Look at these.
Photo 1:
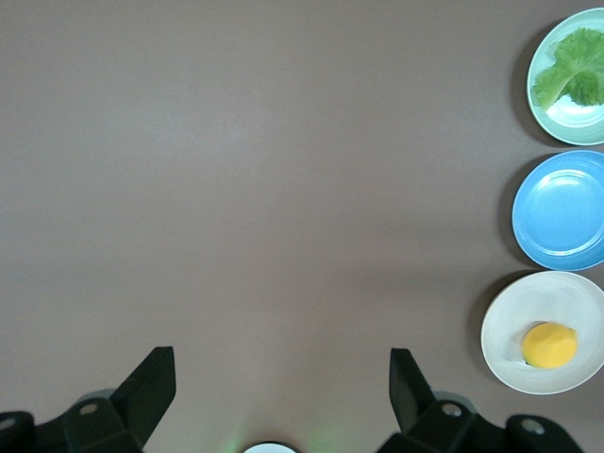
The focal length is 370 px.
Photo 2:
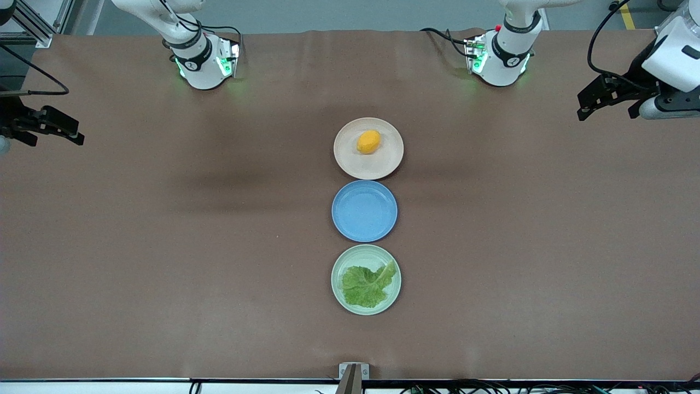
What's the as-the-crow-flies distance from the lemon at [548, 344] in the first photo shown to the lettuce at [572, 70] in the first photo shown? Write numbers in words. Forty-four centimetres
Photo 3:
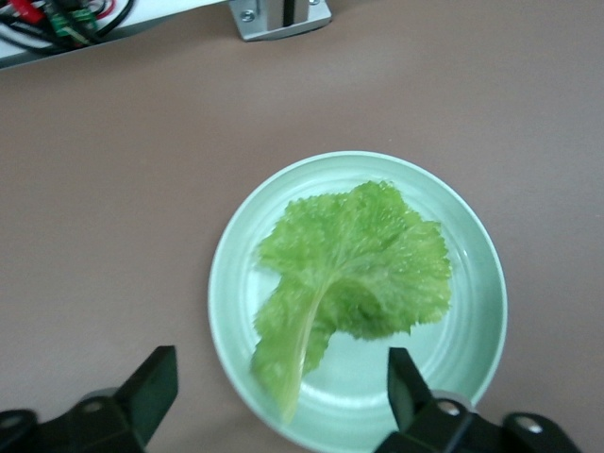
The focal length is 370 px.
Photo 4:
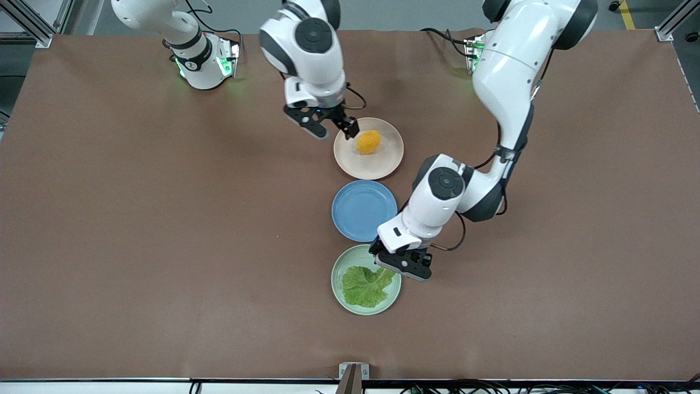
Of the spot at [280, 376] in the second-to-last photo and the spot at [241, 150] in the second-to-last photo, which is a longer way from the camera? The spot at [241, 150] in the second-to-last photo
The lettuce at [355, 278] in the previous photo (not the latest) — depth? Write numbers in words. Twenty-four centimetres
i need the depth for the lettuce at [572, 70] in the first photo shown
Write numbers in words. Fifty-six centimetres
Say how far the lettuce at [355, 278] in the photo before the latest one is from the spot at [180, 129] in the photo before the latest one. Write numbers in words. Eighteen centimetres
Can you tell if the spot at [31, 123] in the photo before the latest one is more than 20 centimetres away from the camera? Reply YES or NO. YES
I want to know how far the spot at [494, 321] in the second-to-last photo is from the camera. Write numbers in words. Twenty-five centimetres
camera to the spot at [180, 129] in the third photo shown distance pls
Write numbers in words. Twenty-nine centimetres
